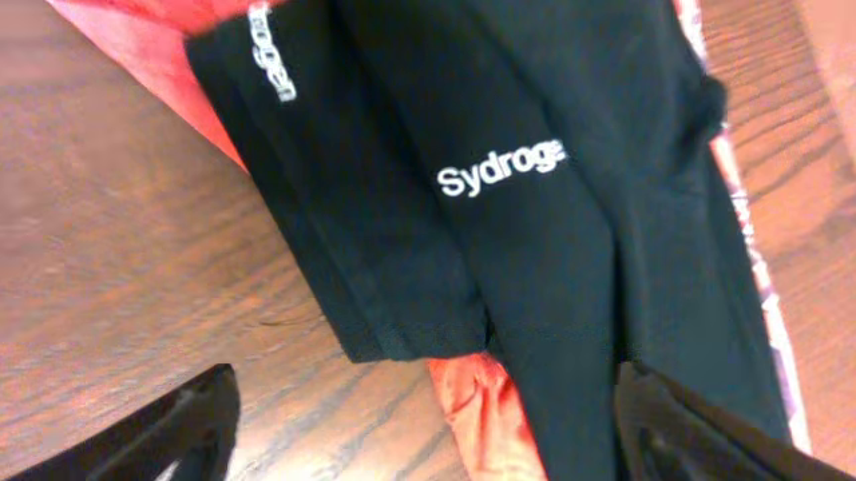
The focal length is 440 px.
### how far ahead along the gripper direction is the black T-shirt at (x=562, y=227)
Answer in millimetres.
It's 89 millimetres.

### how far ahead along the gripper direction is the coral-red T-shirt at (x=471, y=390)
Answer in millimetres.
It's 71 millimetres.

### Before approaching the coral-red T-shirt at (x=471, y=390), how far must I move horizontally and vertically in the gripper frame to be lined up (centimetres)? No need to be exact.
The gripper should go 2 centimetres to the right and 7 centimetres down.

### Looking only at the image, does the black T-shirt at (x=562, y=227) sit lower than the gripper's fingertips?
No.

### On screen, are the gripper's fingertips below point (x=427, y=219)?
Yes.

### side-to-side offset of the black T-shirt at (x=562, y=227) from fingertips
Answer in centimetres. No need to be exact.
Maybe 6 centimetres to the right.

